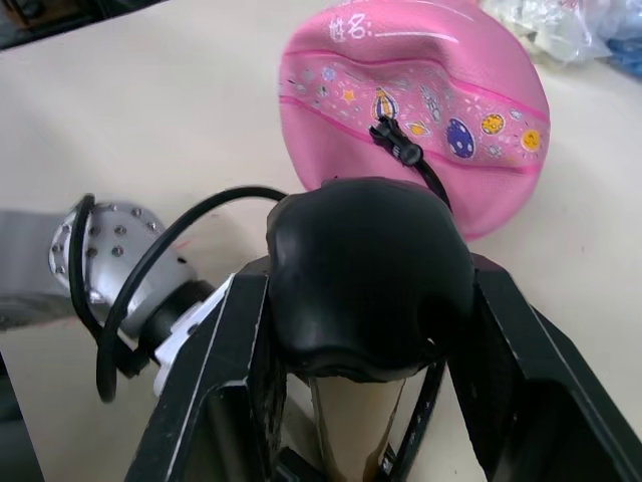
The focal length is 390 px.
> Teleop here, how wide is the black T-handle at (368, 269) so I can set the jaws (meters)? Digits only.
0.037
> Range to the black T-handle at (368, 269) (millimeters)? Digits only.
67
